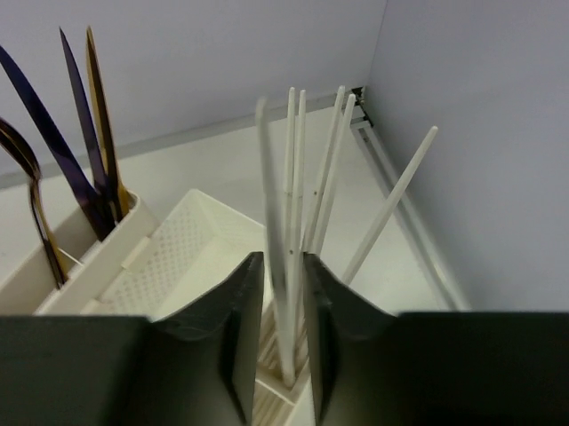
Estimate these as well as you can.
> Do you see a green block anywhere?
No.
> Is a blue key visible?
No.
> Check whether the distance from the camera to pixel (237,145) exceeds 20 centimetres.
Yes.
